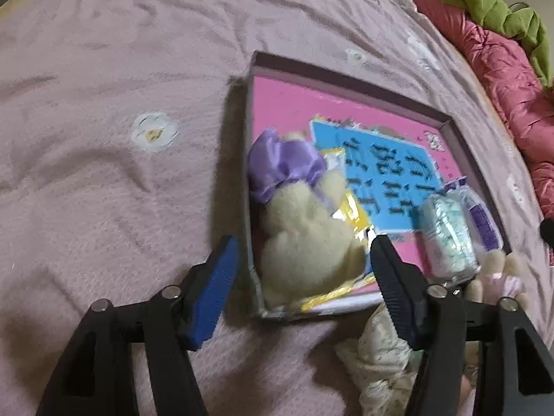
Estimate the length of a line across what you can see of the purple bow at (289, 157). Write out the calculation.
Physical span ≈ 4.4 cm
Endpoints: (248, 171), (317, 149)
Span in pixels = √((317 - 248)² + (171 - 149)²) = 72 px
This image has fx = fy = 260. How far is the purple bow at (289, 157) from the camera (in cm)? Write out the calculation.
Depth = focal length × physical span / span in pixels = 260 × 4.4 / 72 = 15.9 cm
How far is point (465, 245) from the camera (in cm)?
21.0
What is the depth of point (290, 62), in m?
0.247
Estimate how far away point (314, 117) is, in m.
0.252
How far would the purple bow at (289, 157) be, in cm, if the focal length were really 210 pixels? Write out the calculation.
Depth = focal length × physical span / span in pixels = 210 × 4.4 / 72 = 12.8 cm
